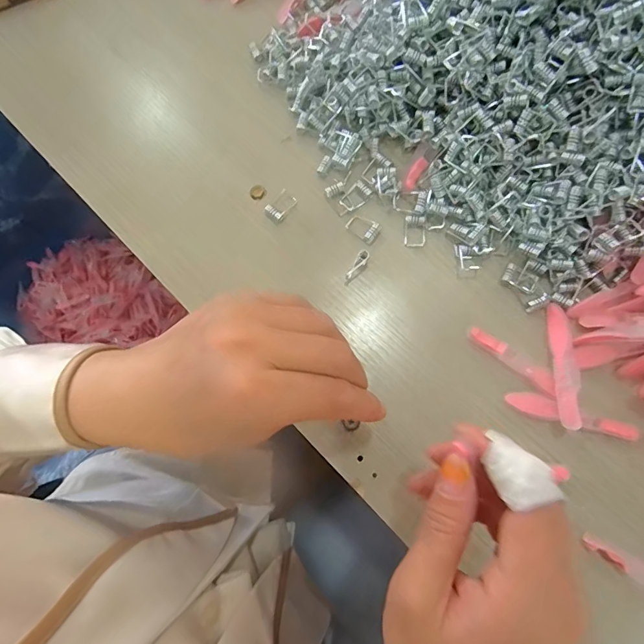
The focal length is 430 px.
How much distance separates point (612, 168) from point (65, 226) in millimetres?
1029

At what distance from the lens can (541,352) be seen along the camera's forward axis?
0.28m

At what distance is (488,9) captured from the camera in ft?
0.90

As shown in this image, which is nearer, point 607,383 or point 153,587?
point 153,587

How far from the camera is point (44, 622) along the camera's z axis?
17.7 cm

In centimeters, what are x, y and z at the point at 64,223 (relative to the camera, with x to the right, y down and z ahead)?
(-56.9, -21.7, 95.5)

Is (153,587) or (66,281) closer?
(153,587)

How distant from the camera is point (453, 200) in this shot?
0.30 metres

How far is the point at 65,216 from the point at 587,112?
0.99m

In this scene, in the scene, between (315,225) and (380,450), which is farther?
(315,225)

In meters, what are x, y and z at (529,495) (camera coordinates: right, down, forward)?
(0.075, 0.062, 0.155)

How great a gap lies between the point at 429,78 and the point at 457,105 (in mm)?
27

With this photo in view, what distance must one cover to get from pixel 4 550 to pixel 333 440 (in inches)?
6.87

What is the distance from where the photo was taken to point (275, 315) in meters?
0.20

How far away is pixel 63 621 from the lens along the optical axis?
18.3cm

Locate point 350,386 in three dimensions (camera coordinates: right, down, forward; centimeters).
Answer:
(1.3, 3.0, 19.9)

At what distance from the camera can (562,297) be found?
28.6 centimetres

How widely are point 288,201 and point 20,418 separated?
210 millimetres

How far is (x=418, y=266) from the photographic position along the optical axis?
30.3 centimetres

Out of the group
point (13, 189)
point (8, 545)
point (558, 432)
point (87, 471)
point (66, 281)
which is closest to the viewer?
point (8, 545)

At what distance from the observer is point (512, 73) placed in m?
0.28

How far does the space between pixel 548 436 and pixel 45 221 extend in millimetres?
1031

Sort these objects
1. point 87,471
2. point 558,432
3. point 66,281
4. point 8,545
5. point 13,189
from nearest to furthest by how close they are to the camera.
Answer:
point 8,545, point 558,432, point 87,471, point 13,189, point 66,281
